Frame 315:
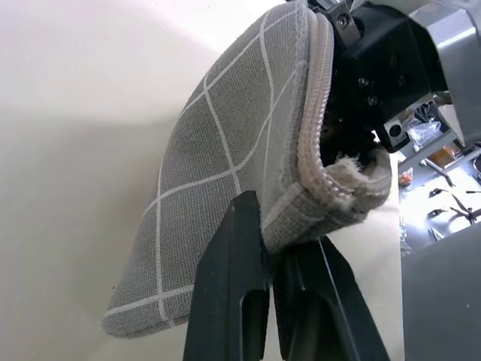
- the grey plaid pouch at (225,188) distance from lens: 0.11 m
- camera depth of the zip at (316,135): 0.07 m
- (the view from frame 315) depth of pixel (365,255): 0.27 m
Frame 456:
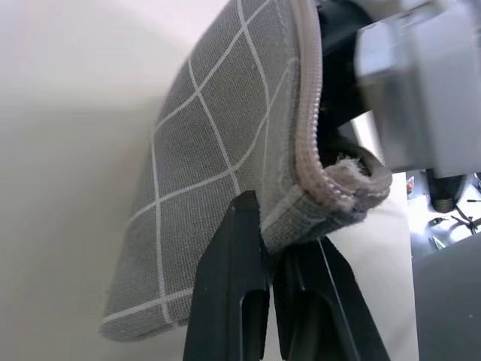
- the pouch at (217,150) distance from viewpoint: 0.12 m
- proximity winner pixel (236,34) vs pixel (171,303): pixel (171,303)
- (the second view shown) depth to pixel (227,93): 0.12 m
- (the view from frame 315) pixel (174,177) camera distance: 0.13 m
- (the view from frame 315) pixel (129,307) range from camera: 0.11 m
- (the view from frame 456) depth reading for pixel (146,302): 0.10 m
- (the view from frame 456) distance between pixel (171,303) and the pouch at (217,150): 0.06 m
